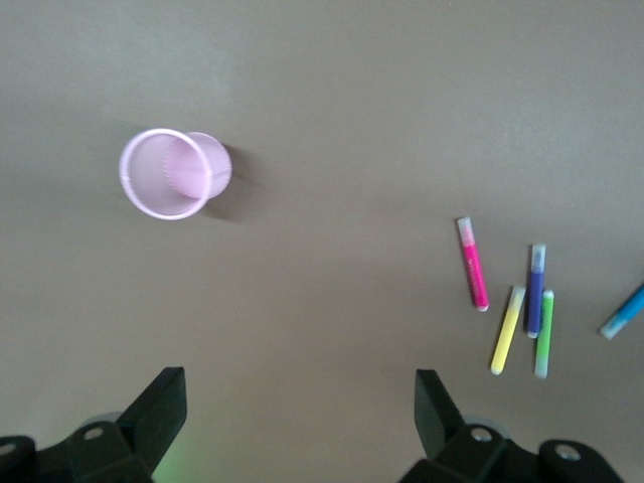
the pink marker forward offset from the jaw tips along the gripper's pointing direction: 13.5 inches.
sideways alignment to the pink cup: Left 6.8 inches.
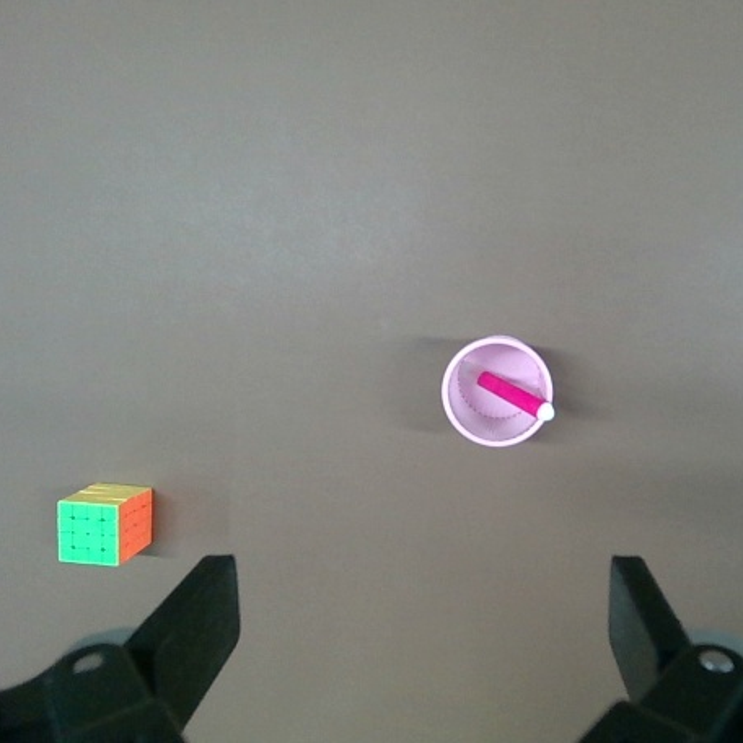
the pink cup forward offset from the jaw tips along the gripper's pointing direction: 16.7 inches.
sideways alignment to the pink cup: Right 1.3 inches.
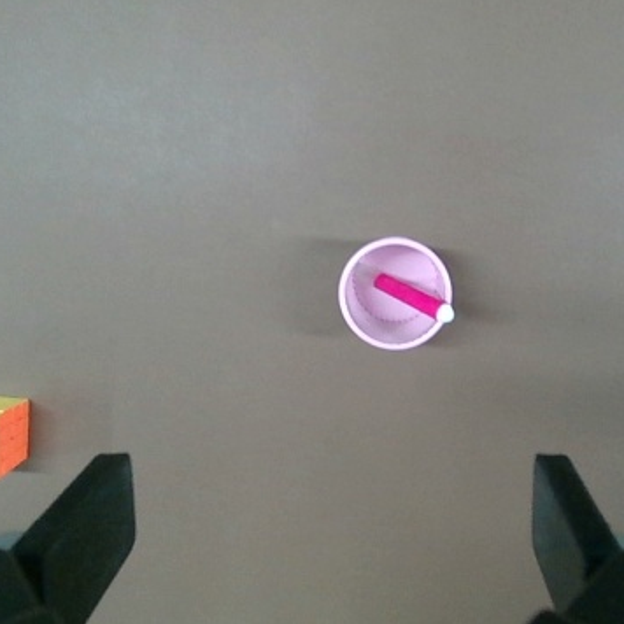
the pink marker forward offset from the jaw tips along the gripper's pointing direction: 15.3 inches.
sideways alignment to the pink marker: Right 1.7 inches.
